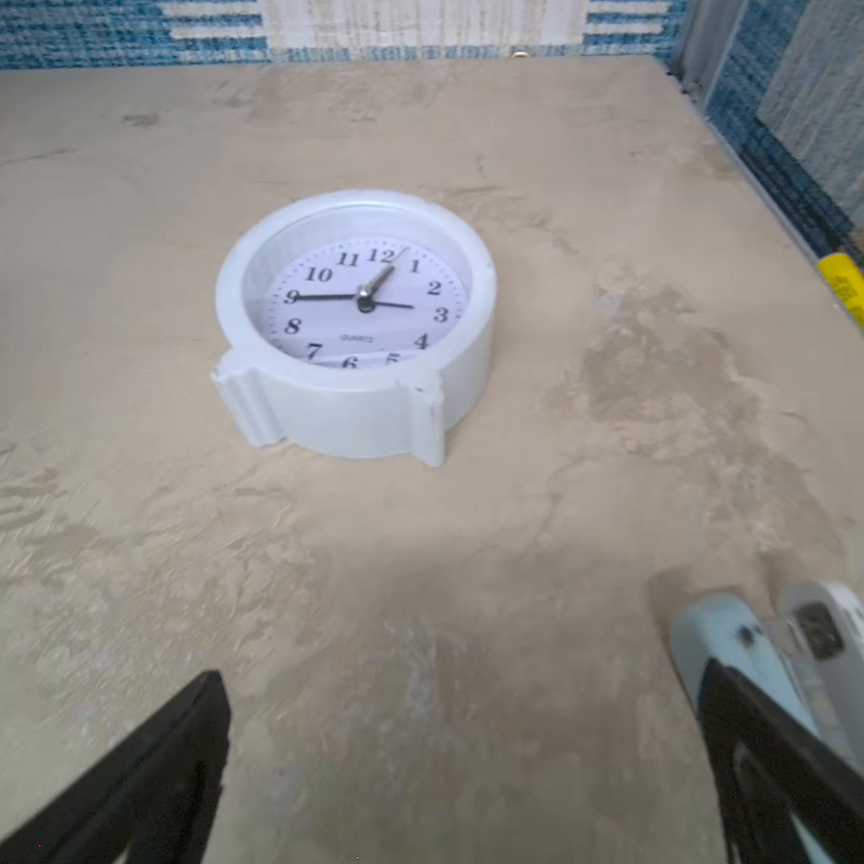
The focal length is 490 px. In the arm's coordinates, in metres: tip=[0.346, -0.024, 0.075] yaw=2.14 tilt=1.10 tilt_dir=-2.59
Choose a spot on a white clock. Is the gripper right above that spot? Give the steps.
White clock: pixel (357, 283)
Where the gripper would land: (460, 742)
Gap right in the picture ≈ -0.048 m
Gap up in the picture ≈ 0.154 m
Picture right, in the arm's axes = (cos(yaw), sin(yaw)) = (cos(2.14), sin(2.14)) = (-0.539, 0.842)
Picture up, in the arm's axes = (-sin(yaw), cos(yaw)) = (-0.842, -0.539)
Move = gap right × picture right + gap up × picture up = -0.048 × (-0.539, 0.842) + 0.154 × (-0.842, -0.539) = (-0.104, -0.123) m
Target = tip + move = (0.346, -0.024) + (-0.104, -0.123) = (0.242, -0.147) m
Distance to move = √((-0.104)² + (-0.123)²) = 0.161 m
Lined up (within 0.02 m)? 0.161 ≥ 0.02, so no
